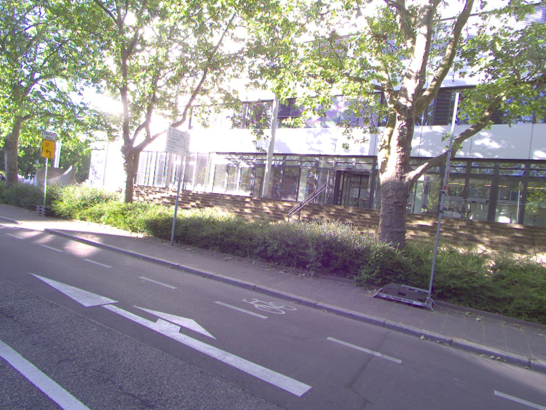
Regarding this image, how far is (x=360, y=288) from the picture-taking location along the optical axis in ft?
25.9

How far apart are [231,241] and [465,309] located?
19.8ft

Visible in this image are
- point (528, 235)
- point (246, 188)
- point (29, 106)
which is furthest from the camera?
point (246, 188)

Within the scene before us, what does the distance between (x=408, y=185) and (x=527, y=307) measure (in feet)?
10.9

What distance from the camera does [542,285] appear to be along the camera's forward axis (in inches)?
276

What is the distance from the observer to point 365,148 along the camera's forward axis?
21353 mm

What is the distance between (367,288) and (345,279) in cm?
61

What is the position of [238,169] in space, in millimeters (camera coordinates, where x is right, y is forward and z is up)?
(-3162, 31332, 3055)

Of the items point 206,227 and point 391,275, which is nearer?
point 391,275

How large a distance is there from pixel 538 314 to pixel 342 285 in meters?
3.66

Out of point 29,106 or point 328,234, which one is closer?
point 328,234

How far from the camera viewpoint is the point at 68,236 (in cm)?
1082

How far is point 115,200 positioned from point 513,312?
14580 mm

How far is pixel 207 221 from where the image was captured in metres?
11.8

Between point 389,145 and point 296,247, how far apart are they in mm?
3642

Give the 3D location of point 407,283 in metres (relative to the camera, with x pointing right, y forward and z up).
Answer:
(2.94, 7.63, -1.65)

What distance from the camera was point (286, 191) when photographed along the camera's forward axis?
59.1 metres

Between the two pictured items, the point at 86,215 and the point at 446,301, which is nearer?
the point at 446,301

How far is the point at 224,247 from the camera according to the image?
33.9ft

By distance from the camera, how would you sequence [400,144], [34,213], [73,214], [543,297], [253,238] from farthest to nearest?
[34,213]
[73,214]
[253,238]
[400,144]
[543,297]

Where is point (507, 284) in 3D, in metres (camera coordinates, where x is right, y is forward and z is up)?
(4.90, 7.35, -1.59)

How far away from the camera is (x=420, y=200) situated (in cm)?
2049

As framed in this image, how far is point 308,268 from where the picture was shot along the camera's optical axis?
8.70 metres
